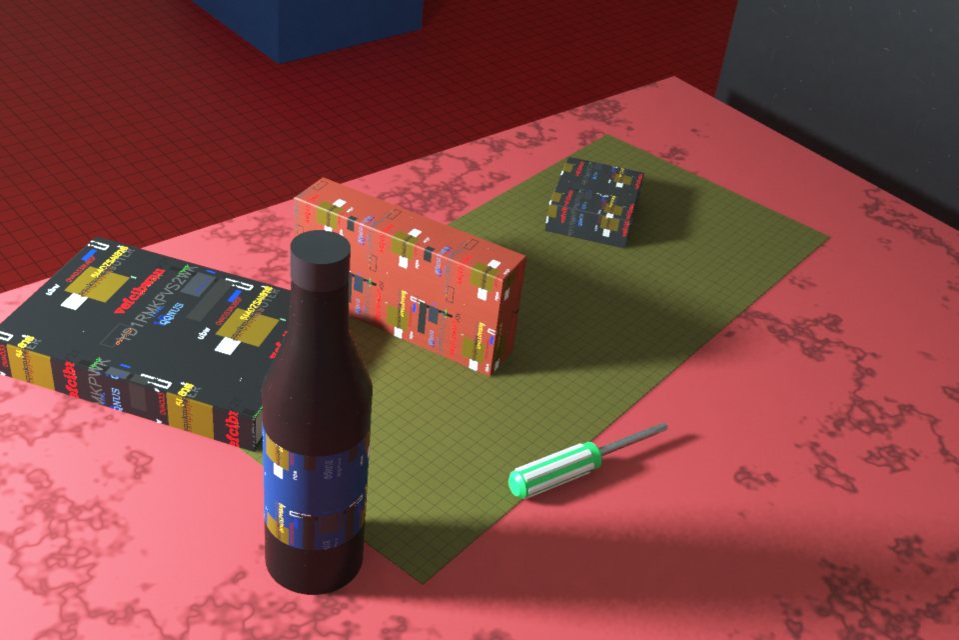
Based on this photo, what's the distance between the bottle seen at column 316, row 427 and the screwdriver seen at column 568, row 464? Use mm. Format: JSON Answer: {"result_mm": 224}
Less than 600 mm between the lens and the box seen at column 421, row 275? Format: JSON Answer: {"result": false}
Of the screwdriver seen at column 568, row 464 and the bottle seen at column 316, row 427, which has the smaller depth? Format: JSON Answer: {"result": "bottle"}
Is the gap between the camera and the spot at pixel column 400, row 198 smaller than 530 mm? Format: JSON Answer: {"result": false}
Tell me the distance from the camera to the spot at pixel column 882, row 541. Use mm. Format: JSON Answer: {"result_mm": 782}
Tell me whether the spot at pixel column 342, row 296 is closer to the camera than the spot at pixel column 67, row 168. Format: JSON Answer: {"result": true}
